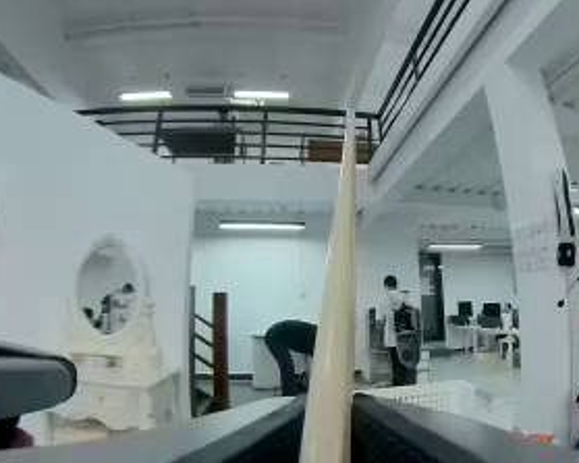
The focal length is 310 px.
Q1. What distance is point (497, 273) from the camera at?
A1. 4.956 m.

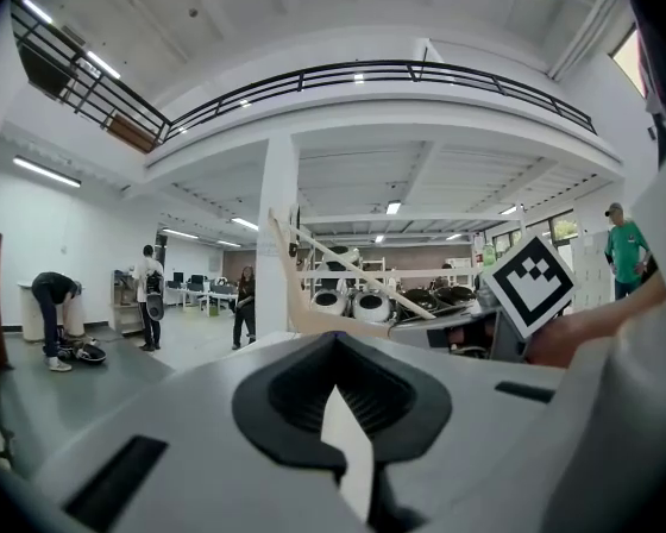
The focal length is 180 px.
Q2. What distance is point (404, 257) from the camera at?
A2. 4.470 m.

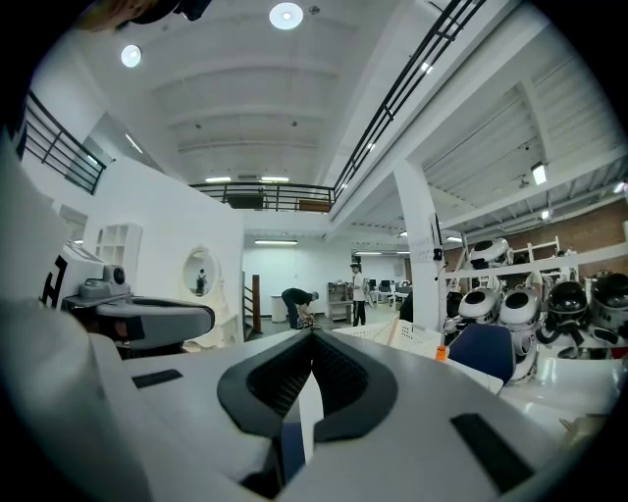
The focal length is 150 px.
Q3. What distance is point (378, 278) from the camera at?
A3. 5.338 m.

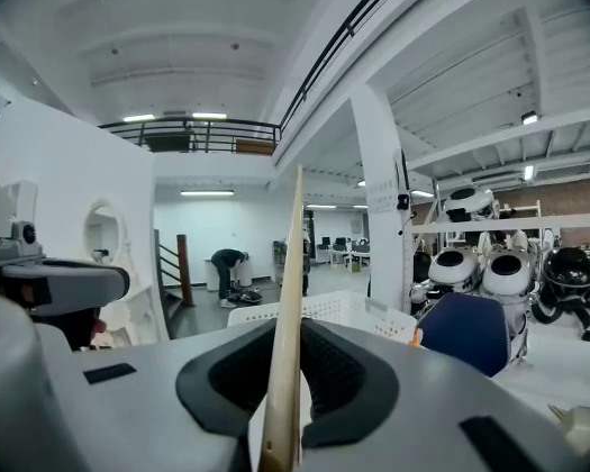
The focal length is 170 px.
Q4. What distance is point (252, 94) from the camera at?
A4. 4.203 m.

